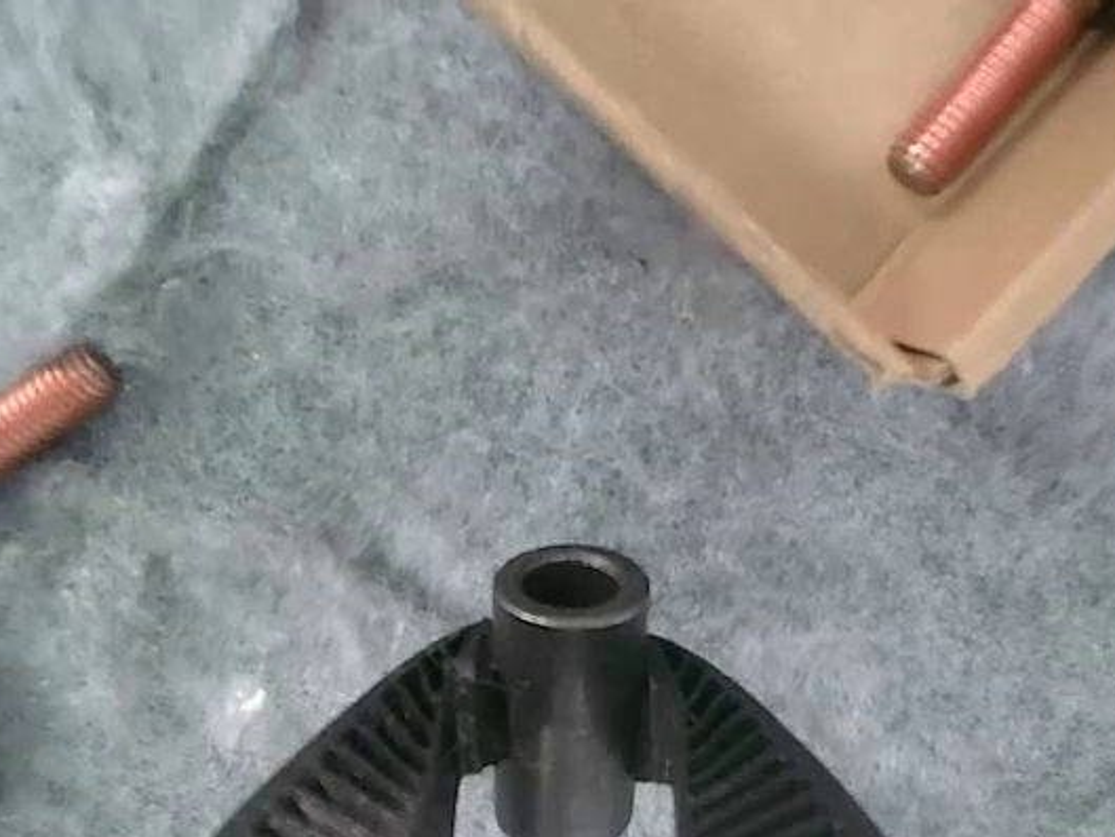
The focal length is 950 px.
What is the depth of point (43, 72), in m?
0.135
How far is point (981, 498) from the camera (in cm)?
14.7
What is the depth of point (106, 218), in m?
0.137
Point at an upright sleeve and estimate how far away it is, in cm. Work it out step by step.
Location: (565, 738)
Edge pixels: (454, 710), (676, 690)
Span in pixels = √((676 − 454)² + (710 − 690)²) = 223 px
Real span ≈ 2.7 cm
Depth = focal length × real span ÷ span in pixels = 950 × 2.7 ÷ 223 = 11.5 cm
